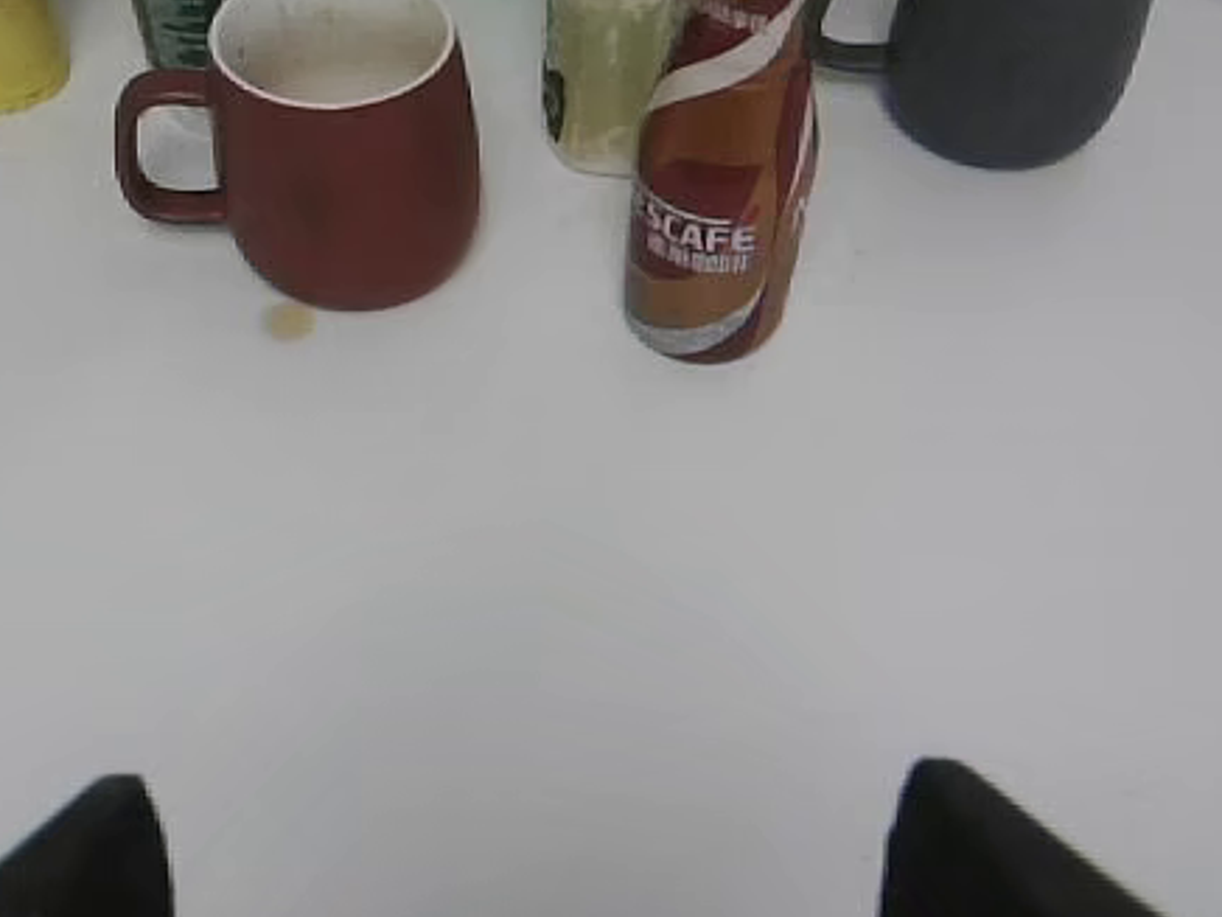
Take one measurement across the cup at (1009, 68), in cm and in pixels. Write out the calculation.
Physical span ≈ 11.1 cm
Opposite edges: (831, 68), (1130, 68)
Apparent span = 1130 − 831 = 299 px
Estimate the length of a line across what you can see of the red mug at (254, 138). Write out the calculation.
Physical span ≈ 12.2 cm
Opposite edges: (116, 138), (475, 138)
Apparent span = 475 − 116 = 359 px
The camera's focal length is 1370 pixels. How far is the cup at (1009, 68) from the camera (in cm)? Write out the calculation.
Depth = focal length × physical span ÷ apparent span = 1370 × 11.1 ÷ 299 = 50.9 cm
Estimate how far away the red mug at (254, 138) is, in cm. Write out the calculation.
Depth = focal length × physical span ÷ apparent span = 1370 × 12.2 ÷ 359 = 46.6 cm
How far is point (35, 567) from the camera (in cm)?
41.9
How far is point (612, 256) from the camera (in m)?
0.50
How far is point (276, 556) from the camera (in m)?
0.42
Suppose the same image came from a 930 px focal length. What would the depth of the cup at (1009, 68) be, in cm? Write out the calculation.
Depth = focal length × physical span ÷ apparent span = 930 × 11.1 ÷ 299 = 34.5 cm
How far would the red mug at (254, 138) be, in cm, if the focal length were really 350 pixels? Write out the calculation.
Depth = focal length × physical span ÷ apparent span = 350 × 12.2 ÷ 359 = 11.9 cm
